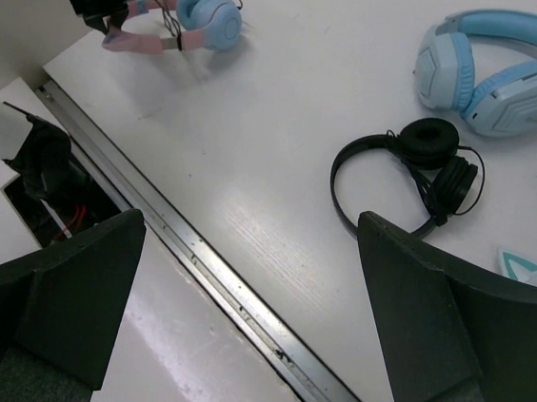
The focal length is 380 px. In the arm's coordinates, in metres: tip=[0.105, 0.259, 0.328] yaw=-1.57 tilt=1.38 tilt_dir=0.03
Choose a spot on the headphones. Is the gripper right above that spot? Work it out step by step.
Headphones: at (518, 98)
Spot straight below the gripper: (312, 320)
Offset right in the image ≈ 0.250 m
Offset up in the image ≈ 0.218 m
Image right, in the arm's axes = (cos(yaw), sin(yaw)) = (cos(-1.57), sin(-1.57)) = (0.001, -1.000)
Image up, in the arm's axes = (-sin(yaw), cos(yaw)) = (1.000, 0.001)
Move = offset right × image right + offset up × image up = 0.250 × (0.001, -1.000) + 0.218 × (1.000, 0.001) = (0.218, -0.250) m
New position = tip + move = (0.105, 0.259) + (0.218, -0.250) = (0.323, 0.009) m
Distance to move = √(0.218² + (-0.250)²) = 0.332 m
Lined up (within 0.02 m)? 0.332 ≥ 0.02, so no
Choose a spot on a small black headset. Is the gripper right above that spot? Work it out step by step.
Small black headset: at (427, 144)
Spot straight below the gripper: (312, 320)
Offset right in the image ≈ 0.152 m
Offset up in the image ≈ 0.186 m
Image right, in the arm's axes = (cos(yaw), sin(yaw)) = (cos(-1.57), sin(-1.57)) = (0.001, -1.000)
Image up, in the arm's axes = (-sin(yaw), cos(yaw)) = (1.000, 0.001)
Move = offset right × image right + offset up × image up = 0.152 × (0.001, -1.000) + 0.186 × (1.000, 0.001) = (0.186, -0.152) m
New position = tip + move = (0.105, 0.259) + (0.186, -0.152) = (0.291, 0.107) m
Distance to move = √(0.186² + (-0.152)²) = 0.240 m
Lined up (within 0.02 m)? 0.240 ≥ 0.02, so no
